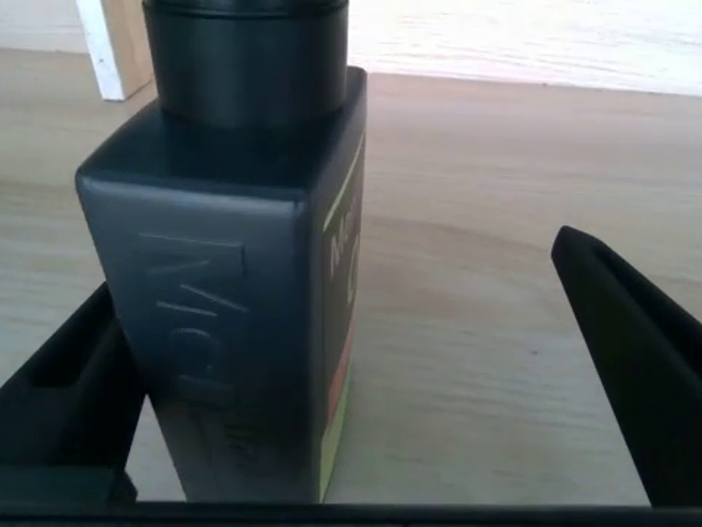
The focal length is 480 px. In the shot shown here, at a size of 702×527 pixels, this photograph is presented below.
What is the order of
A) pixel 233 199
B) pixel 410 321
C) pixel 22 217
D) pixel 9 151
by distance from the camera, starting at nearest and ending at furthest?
1. pixel 233 199
2. pixel 410 321
3. pixel 22 217
4. pixel 9 151

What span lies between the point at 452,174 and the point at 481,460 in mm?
167

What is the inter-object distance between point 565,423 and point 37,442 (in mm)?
141

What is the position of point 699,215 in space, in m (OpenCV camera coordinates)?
(0.175, -0.024, 0.245)

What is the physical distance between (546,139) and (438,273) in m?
0.156

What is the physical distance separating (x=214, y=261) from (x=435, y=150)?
0.812ft

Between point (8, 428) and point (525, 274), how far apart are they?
186mm

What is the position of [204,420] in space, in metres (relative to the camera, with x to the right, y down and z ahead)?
(-0.026, 0.028, 0.084)

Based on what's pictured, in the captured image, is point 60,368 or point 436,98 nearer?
point 60,368

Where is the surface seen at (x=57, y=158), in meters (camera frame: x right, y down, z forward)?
(-0.170, -0.061, 0.270)

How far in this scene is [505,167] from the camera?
0.276m

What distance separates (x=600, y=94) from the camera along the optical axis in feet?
1.199

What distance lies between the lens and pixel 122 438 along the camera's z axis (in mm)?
81

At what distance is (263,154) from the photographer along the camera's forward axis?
62 mm

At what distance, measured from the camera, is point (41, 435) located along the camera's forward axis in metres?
0.064

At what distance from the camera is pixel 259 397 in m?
0.077

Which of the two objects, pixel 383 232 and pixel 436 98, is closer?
pixel 383 232

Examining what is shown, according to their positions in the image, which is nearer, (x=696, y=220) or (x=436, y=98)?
(x=696, y=220)

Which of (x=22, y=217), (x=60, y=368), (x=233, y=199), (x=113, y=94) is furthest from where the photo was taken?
(x=113, y=94)

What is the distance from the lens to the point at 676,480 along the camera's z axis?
0.078 m

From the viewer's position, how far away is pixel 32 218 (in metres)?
0.222

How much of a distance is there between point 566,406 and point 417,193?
131mm

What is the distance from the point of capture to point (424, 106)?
339 mm
